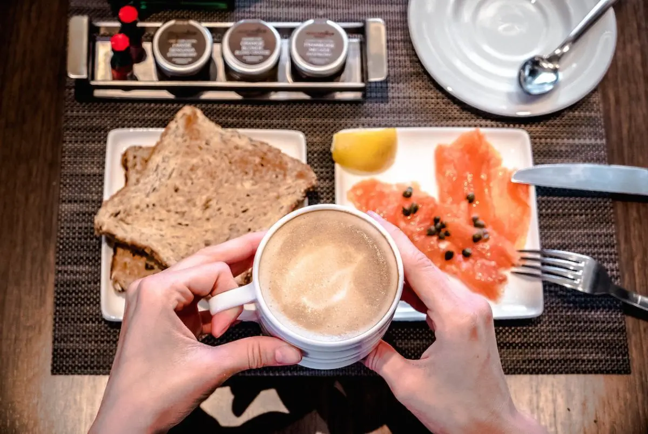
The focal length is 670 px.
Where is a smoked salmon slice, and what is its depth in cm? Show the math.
Pixel: (461, 213)
Edge pixels: (362, 181), (524, 245)
Size in pixels = √((524 − 362)² + (245 − 181)²) = 174 px
Real size ≈ 14.4 cm
Distance = focal length × real size ÷ size in pixels = 670 × 14.4 ÷ 174 = 55.4 cm
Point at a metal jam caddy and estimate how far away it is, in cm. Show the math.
Pixel: (228, 60)
Edge pixels: (67, 62), (386, 60)
Size in pixels = √((386 − 67)² + (62 − 60)²) = 319 px
Real size ≈ 27.2 cm
Distance = focal length × real size ÷ size in pixels = 670 × 27.2 ÷ 319 = 57.1 cm
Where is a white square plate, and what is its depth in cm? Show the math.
Pixel: (424, 174)
Edge pixels: (399, 128), (541, 313)
Size in pixels = √((541 − 399)² + (313 − 128)²) = 233 px
Real size ≈ 19.7 cm
Distance = focal length × real size ÷ size in pixels = 670 × 19.7 ÷ 233 = 56.6 cm
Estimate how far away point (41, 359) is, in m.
0.539
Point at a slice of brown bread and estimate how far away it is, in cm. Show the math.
Pixel: (203, 190)
Edge pixels: (94, 223), (306, 165)
Size in pixels = √((306 − 94)² + (223 − 165)²) = 220 px
Real size ≈ 17.4 cm
Distance = focal length × real size ÷ size in pixels = 670 × 17.4 ÷ 220 = 53.0 cm
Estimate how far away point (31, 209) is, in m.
0.563
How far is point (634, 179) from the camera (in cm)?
57.3
